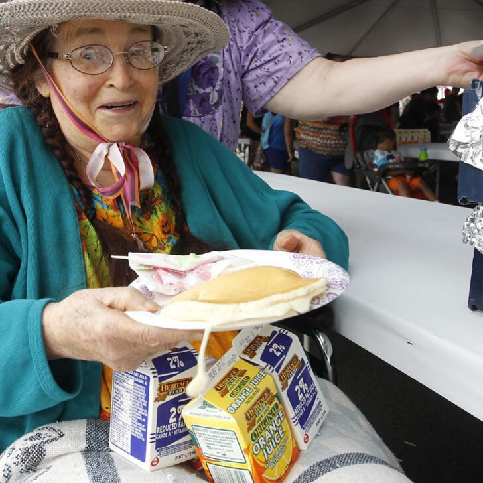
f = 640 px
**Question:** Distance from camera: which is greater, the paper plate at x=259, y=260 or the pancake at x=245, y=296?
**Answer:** The paper plate.

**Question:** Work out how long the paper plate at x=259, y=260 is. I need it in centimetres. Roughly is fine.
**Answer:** Around 24 centimetres.

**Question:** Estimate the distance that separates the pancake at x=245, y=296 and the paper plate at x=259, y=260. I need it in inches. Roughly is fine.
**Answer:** Around 6 inches.

